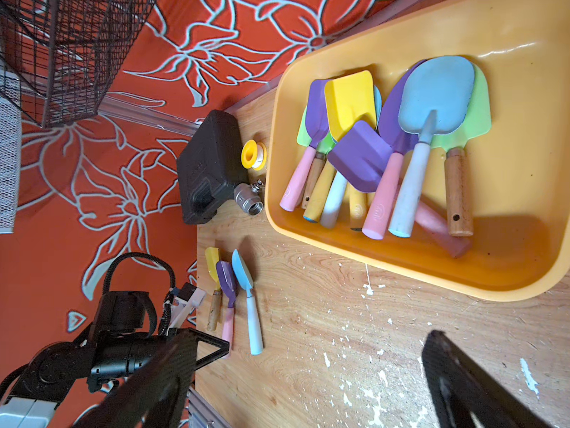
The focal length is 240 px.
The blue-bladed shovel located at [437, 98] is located 0.285 metres from the end effector's fingertips.
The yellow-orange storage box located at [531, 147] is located 0.280 metres from the end effector's fingertips.
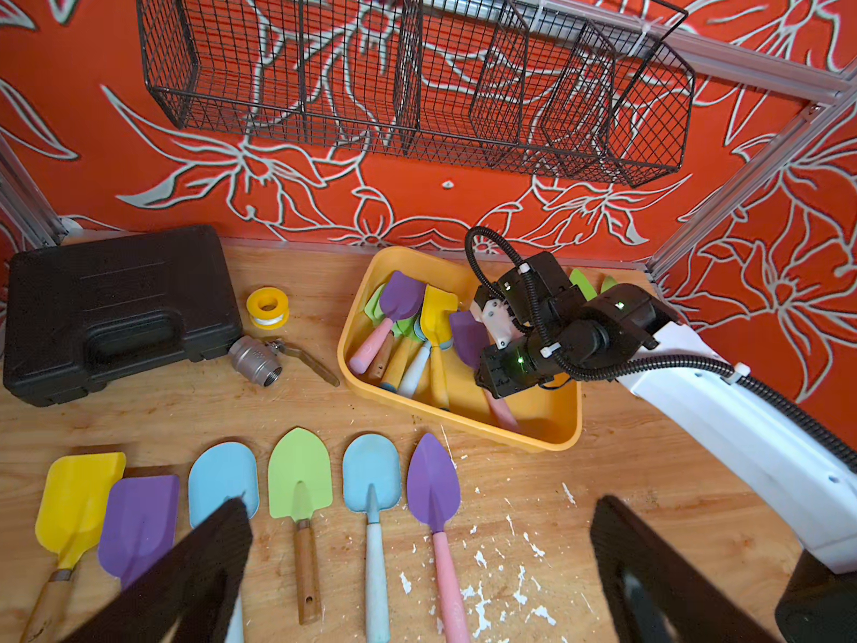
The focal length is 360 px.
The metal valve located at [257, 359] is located 0.432 metres from the end effector's fingertips.
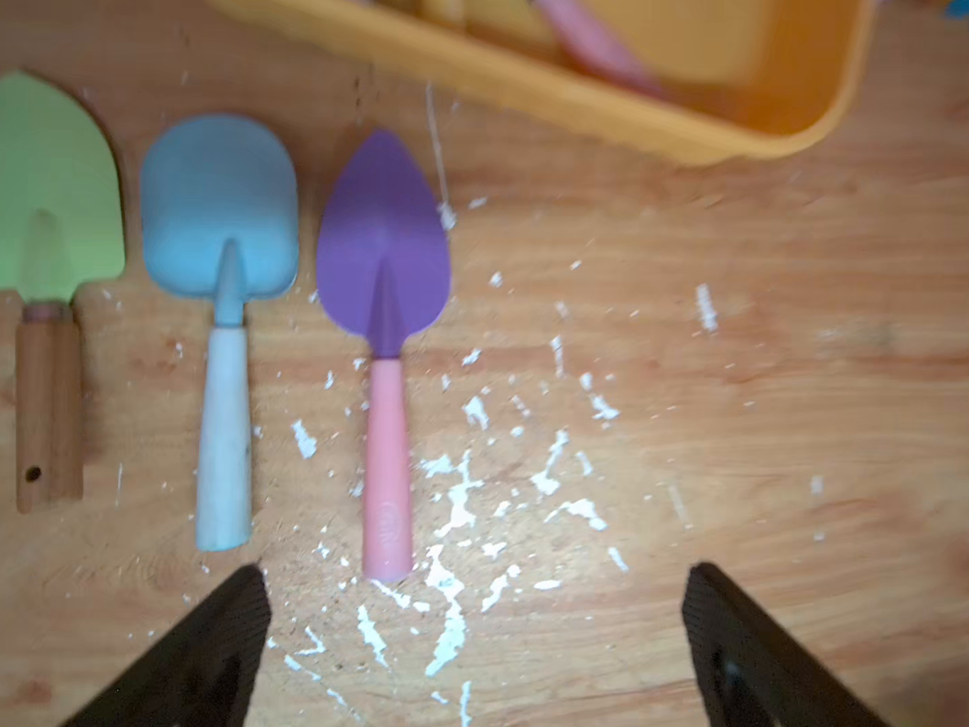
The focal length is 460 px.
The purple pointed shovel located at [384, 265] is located 0.177 metres from the end effector's fingertips.
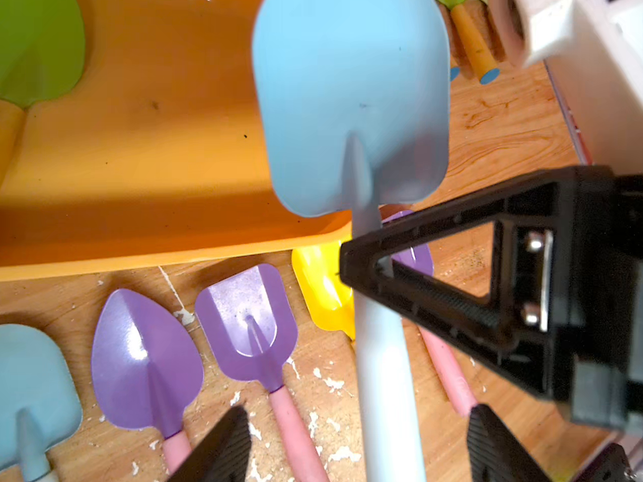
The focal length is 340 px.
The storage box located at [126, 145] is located 0.291 metres from the end effector's fingertips.
